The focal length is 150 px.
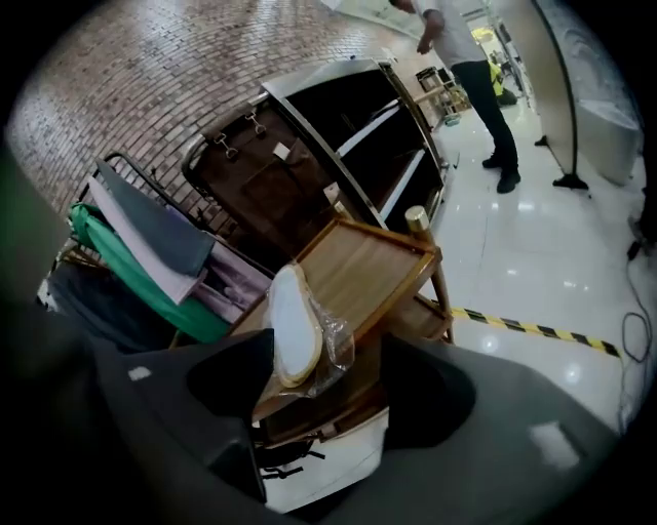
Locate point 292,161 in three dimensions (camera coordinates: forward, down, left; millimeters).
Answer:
(347, -244, 90)

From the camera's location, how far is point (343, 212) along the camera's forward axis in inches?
14.52

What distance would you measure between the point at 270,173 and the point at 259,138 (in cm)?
12.4

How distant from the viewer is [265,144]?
0.349m

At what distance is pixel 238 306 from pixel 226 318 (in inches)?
2.54

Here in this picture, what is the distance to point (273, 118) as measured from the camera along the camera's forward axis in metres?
0.340

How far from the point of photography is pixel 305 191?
1.324 ft

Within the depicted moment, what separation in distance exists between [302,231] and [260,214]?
0.125m

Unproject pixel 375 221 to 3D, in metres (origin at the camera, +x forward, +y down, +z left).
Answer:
(0.547, -0.135, -0.173)

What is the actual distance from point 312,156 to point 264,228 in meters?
0.241

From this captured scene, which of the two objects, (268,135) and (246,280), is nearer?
(268,135)

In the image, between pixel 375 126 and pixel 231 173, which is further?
pixel 375 126

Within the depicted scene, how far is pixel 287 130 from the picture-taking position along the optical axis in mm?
369

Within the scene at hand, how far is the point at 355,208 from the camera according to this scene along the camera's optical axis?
1.666ft

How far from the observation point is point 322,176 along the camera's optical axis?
0.425 metres

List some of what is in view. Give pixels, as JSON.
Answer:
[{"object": "clear plastic wrap", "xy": [335, 337]}]

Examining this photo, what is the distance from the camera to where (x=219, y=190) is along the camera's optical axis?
1.128 feet

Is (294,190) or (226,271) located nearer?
(294,190)
